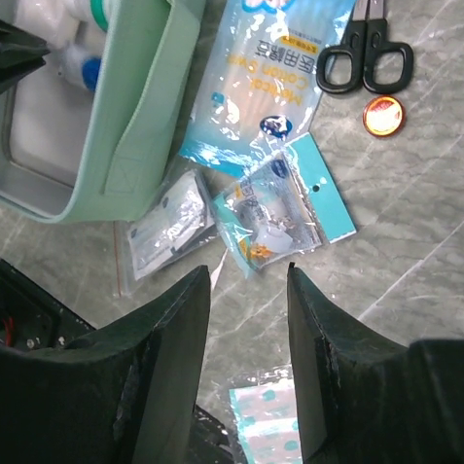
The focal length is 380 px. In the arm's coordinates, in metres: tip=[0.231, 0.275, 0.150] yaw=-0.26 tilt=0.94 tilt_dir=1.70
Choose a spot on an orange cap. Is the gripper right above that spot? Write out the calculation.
Orange cap: at (384, 113)
Going straight down, the gripper lands at: (344, 249)
Gap right in the picture ≈ 0.028 m
Gap up in the picture ≈ 0.088 m
Picture right, in the arm's axes = (cos(yaw), sin(yaw)) = (cos(-0.26), sin(-0.26)) = (0.966, -0.257)
Picture up, in the arm's axes = (-sin(yaw), cos(yaw)) = (0.257, 0.966)
Move = gap right * picture right + gap up * picture up = 0.028 * (0.966, -0.257) + 0.088 * (0.257, 0.966) = (0.050, 0.078) m
Goal = tip + move = (0.231, 0.275) + (0.050, 0.078) = (0.281, 0.353) m
Length of the move = sqrt(0.050^2 + 0.078^2) = 0.093 m
Lined up (within 0.02 m)? 0.093 >= 0.02, so no
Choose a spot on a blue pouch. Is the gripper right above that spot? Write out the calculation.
Blue pouch: at (259, 94)
Going straight down, the gripper lands at: (344, 249)
Gap right in the picture ≈ -0.058 m
Gap up in the picture ≈ 0.111 m
Picture right, in the arm's axes = (cos(yaw), sin(yaw)) = (cos(-0.26), sin(-0.26)) = (0.966, -0.257)
Picture up, in the arm's axes = (-sin(yaw), cos(yaw)) = (0.257, 0.966)
Move = gap right * picture right + gap up * picture up = -0.058 * (0.966, -0.257) + 0.111 * (0.257, 0.966) = (-0.028, 0.122) m
Goal = tip + move = (0.231, 0.275) + (-0.028, 0.122) = (0.203, 0.397) m
Length of the move = sqrt((-0.028)^2 + 0.122^2) = 0.125 m
Lined up (within 0.02 m)? 0.125 >= 0.02, so no
